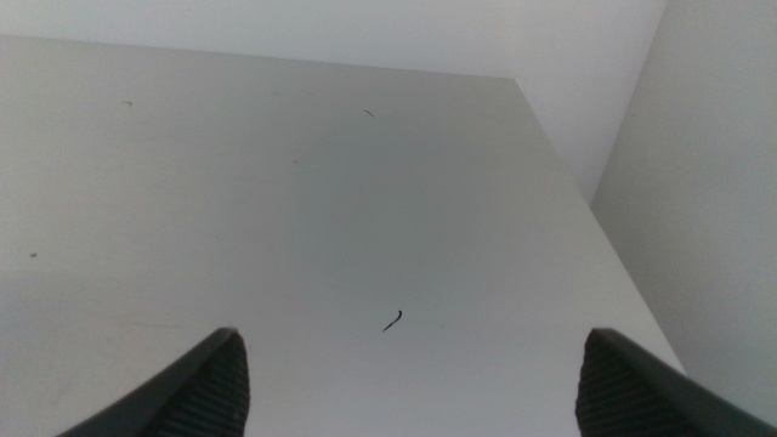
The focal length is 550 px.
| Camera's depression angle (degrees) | 35 |
